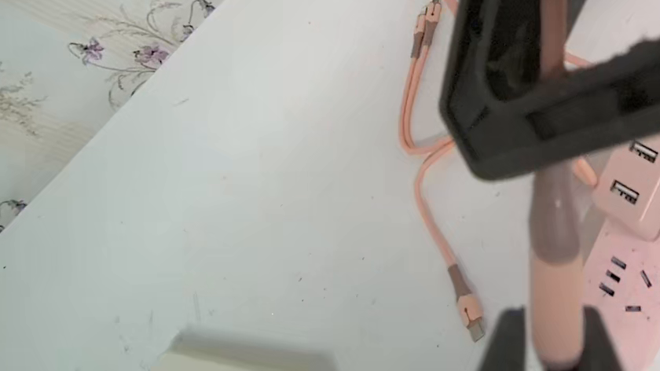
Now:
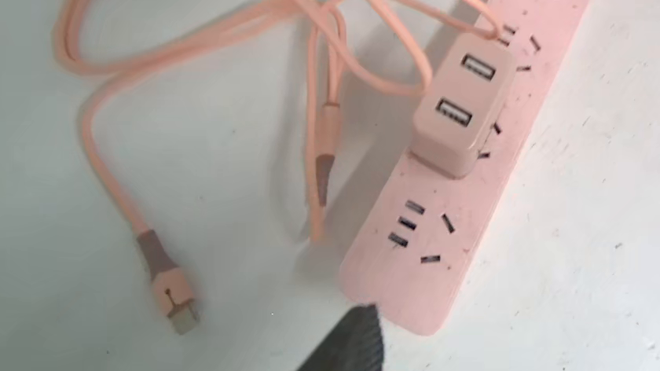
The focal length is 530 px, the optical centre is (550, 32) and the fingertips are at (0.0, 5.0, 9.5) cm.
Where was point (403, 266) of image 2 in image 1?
[611, 313]
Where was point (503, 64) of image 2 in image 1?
out of view
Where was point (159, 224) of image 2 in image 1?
[461, 260]
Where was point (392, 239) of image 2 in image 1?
[602, 288]
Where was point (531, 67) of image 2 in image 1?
out of view
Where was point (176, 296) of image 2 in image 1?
[471, 314]
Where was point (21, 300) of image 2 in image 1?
[395, 304]
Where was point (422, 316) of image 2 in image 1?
[629, 357]
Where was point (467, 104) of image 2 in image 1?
[635, 184]
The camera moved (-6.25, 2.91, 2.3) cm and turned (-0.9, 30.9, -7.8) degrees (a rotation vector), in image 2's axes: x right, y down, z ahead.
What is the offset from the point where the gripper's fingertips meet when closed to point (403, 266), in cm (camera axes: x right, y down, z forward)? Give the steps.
Same point in image 1: (611, 313)
Lens distortion: small
Corrected for the turn = (611, 313) rotated by (0.9, -30.9, 7.8) degrees = (267, 318)
Disparity in x = 267 - 403 = -136 px
Pixels from centre = 267 - 550 = -283 px
Depth = (focal length * move right - pixels from centre * move ahead) / disparity = (530 * (-6.25) - (-283) * 2.3) / (-136) = (-3312.5 - (-650.9)) / (-136) = -2661.6 / (-136) = 19.6 cm
Right of the camera ~ -5.4 cm
Down from the camera ~ 8.1 cm
From the fingertips = (right, down, depth) - fingertips = (-5.4, 8.1, 19.6) - (0.0, 5.0, 9.5) = (-5.4, 3.1, 10.1) cm
Would the fingertips close on that exact spot? no
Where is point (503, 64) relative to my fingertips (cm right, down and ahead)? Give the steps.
Same point in image 1: out of view, so can't triangulate
Depth ~ 19.5 cm
Right of the camera = (x - centre x) * depth / focal length = (503 - 550) * 19.5 / 530 = -1.7 cm
Down from the camera = (y - centre y) * depth / focal length = (64 - 32) * 19.5 / 530 = 1.2 cm
From the fingertips = (right, down, depth) - fingertips = (-1.7, 1.2, 19.5) - (0.0, 5.0, 9.5) = (-1.7, -3.8, 10.0) cm
Would the fingertips close on that exact spot? no
